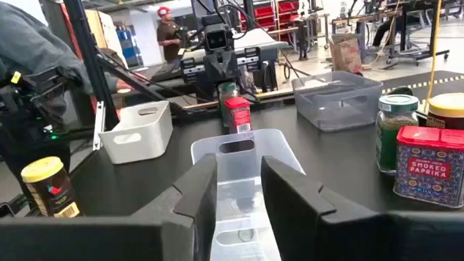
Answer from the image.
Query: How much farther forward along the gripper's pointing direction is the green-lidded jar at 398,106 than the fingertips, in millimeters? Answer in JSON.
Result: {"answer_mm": 229}
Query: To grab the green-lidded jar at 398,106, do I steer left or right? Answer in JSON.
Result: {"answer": "right"}
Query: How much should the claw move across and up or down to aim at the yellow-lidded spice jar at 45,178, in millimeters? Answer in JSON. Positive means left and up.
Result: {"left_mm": 241, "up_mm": -137}
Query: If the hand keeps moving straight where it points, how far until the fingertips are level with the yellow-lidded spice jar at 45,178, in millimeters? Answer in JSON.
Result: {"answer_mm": 198}
